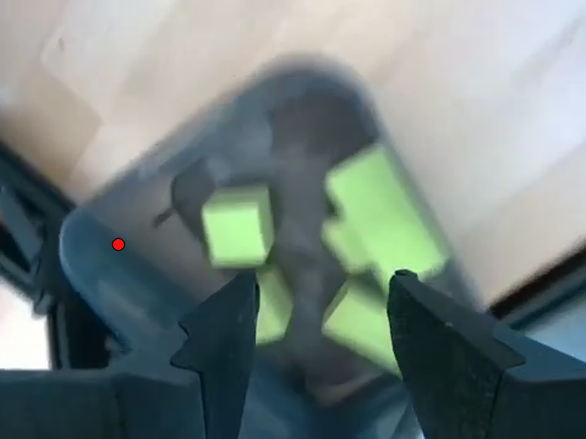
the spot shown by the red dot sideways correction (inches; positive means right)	-4
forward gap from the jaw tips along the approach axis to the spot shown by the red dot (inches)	5
